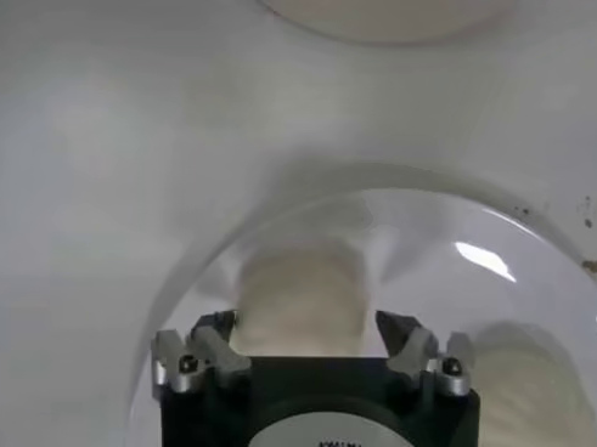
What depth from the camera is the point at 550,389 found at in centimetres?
23.2

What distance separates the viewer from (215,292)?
0.24 metres

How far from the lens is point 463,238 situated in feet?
0.85

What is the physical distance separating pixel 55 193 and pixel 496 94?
317mm

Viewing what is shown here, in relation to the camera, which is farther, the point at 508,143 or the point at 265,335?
the point at 508,143

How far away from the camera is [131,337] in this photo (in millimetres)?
256

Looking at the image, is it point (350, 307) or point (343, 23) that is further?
point (343, 23)

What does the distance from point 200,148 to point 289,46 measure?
0.323ft

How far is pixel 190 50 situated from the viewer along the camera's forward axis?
28.2 cm

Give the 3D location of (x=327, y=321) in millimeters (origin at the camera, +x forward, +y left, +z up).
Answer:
(237, -17, -58)

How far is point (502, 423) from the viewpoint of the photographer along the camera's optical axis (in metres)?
0.22

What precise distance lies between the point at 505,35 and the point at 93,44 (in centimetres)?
29.9

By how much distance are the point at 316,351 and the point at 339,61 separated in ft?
0.66

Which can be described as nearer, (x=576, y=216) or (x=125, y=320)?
(x=125, y=320)

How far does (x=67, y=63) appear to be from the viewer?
0.903 feet

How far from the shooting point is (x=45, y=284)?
0.841 feet

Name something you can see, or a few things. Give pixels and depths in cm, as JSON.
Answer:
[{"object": "bun", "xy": [302, 304], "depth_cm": 23.7}]

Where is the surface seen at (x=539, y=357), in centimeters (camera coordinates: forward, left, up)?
(25.1, -15.0, -8.4)
